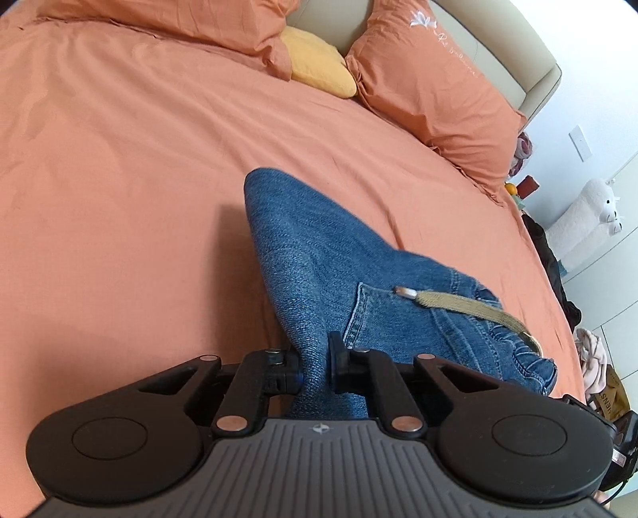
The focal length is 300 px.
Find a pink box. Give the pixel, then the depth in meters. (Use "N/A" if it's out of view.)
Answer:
N/A
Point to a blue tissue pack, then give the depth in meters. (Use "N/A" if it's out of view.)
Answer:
N/A
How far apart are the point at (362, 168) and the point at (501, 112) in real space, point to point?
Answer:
The distance is about 0.691 m.
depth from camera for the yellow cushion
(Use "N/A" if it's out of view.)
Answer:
Maybe 0.552 m.
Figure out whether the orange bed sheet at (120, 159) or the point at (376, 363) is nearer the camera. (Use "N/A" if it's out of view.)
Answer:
The point at (376, 363) sits closer.
